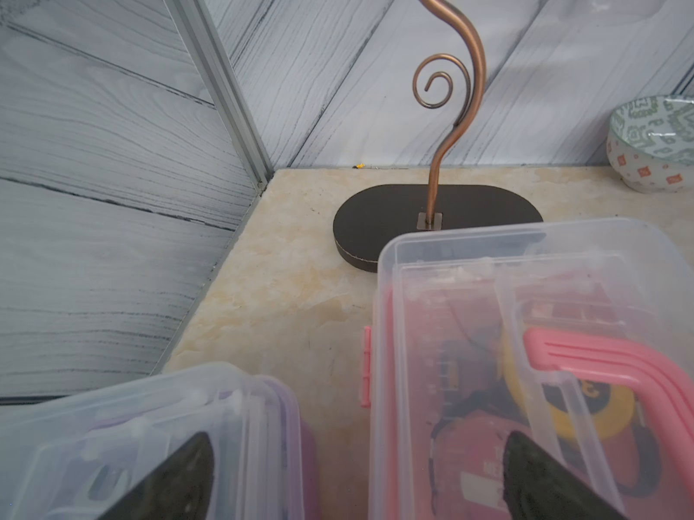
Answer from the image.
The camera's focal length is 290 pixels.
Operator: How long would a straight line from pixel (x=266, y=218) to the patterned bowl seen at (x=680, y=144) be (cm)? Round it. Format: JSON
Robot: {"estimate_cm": 45}
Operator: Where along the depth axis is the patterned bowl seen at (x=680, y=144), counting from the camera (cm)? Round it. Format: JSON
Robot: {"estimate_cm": 30}
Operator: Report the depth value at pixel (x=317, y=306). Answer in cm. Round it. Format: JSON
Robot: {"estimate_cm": 28}
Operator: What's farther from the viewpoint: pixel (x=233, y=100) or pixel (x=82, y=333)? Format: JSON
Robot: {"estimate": "pixel (x=233, y=100)"}
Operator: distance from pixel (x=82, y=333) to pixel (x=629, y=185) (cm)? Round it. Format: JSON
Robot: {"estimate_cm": 57}
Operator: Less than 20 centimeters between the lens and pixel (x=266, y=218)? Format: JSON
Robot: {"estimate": false}
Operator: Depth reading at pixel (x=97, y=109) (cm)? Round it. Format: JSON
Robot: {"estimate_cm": 29}
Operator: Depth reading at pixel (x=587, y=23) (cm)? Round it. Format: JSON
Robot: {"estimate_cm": 29}
